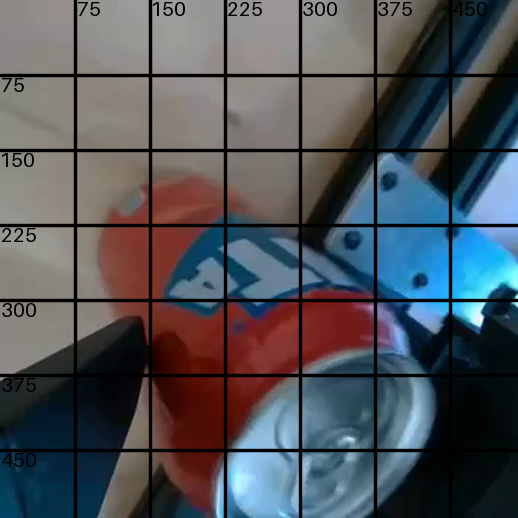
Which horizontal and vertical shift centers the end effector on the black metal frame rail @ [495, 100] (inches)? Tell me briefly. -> Move 4.0 inches right and 1.8 inches up to align with the black metal frame rail @ [495, 100].
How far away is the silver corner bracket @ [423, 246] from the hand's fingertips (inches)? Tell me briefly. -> Around 5.7 inches to the silver corner bracket @ [423, 246].
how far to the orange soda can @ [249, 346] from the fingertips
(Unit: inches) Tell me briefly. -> Around 0.9 inches to the orange soda can @ [249, 346].
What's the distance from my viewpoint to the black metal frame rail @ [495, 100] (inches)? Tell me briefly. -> That's 9.5 inches.
